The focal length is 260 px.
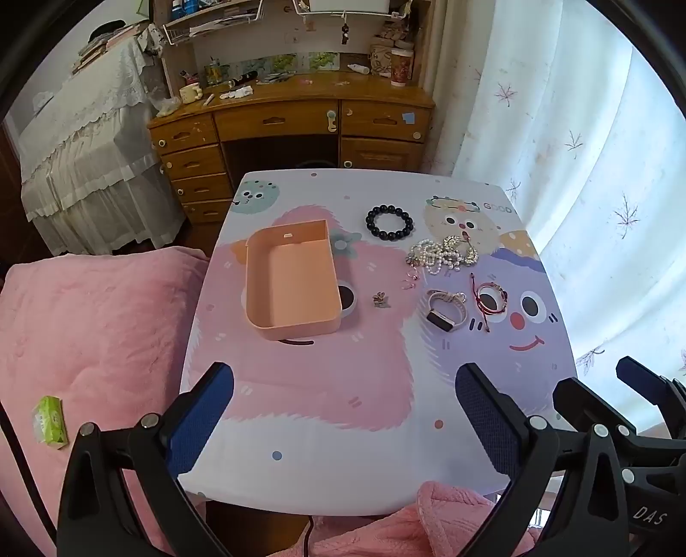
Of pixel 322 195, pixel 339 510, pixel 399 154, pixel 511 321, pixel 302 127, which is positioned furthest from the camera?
pixel 399 154

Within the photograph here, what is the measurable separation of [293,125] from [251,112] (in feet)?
0.58

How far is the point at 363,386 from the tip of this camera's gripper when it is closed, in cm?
22.5

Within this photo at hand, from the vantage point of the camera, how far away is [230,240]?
0.46m

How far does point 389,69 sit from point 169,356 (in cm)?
140.4

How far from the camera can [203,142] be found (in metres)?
0.87

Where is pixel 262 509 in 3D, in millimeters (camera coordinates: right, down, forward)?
(-102, 282, 242)

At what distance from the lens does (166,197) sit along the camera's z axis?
43.61 inches

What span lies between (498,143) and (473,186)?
0.16 metres

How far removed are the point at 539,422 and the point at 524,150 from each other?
653 millimetres

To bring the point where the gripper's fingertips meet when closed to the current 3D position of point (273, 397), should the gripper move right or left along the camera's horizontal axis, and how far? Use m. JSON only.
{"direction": "left", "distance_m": 0.090}

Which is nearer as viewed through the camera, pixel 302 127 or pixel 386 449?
pixel 386 449

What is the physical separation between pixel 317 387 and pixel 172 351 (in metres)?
0.42

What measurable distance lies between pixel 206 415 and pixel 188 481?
1.063ft

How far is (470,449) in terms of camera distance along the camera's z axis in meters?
0.28

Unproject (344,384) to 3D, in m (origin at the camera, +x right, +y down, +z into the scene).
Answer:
(0.003, 0.124, 0.336)

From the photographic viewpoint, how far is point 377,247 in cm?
45.5

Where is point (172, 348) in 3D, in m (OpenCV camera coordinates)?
(-0.408, 0.138, 0.532)

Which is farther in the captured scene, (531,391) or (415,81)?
(415,81)

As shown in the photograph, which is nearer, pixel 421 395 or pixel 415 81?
pixel 421 395

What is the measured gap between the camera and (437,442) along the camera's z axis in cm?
29.2

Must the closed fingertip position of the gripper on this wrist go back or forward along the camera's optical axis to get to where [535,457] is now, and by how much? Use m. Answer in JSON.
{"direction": "back", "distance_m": 0.083}

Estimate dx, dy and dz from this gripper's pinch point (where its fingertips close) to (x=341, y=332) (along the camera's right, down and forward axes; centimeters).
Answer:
(0.0, 2.4, 24.3)

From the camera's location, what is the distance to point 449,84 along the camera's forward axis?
0.62 metres

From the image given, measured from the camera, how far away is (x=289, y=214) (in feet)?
1.63

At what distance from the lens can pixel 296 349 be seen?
0.36m

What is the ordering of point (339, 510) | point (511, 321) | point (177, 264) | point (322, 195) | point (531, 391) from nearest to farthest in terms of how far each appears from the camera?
point (339, 510) → point (531, 391) → point (511, 321) → point (322, 195) → point (177, 264)
